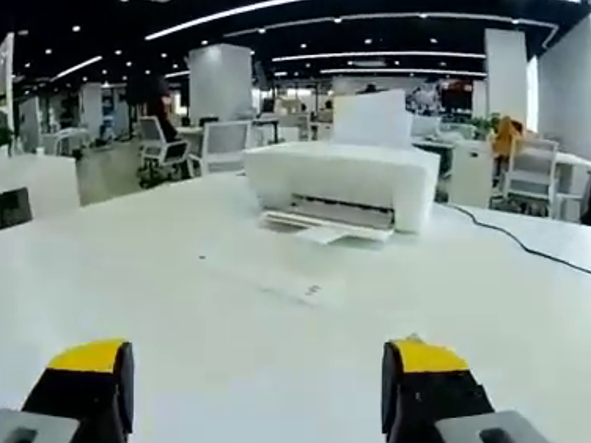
Q: depth check: the point at (x=343, y=57) vs the point at (x=256, y=216), which is farther
A: The point at (x=343, y=57)
Q: What distance is the loose sheet at (x=263, y=275) from the camera at? Answer in m.
A: 0.488m
Q: From the camera, how far is the point at (x=117, y=256)? Answer in m.
A: 0.517m
